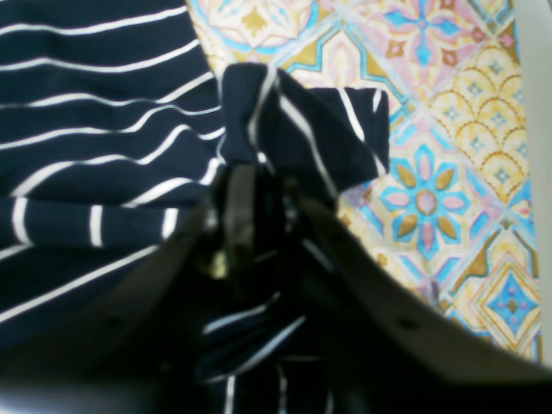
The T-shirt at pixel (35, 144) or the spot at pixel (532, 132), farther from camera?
spot at pixel (532, 132)
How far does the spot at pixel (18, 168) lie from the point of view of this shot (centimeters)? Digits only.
13.7
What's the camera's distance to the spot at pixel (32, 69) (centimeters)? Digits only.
15.9
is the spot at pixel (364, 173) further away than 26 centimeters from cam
No.
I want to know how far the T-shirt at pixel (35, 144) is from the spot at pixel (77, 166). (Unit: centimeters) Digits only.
2.6
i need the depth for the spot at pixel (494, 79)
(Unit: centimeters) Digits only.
24.6
